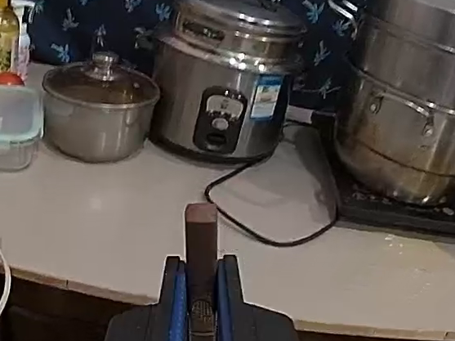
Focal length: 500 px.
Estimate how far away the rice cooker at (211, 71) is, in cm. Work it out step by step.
Physical span ≈ 22.5 cm
Edges: (155, 66), (293, 79)
Span in pixels = sqrt((293 - 155)^2 + (79 - 66)^2) = 139 px
Depth = focal length * physical span / span in pixels = 500 * 22.5 / 139 = 80.9 cm
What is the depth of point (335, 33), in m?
1.008
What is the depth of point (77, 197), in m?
0.681
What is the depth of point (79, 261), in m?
0.569
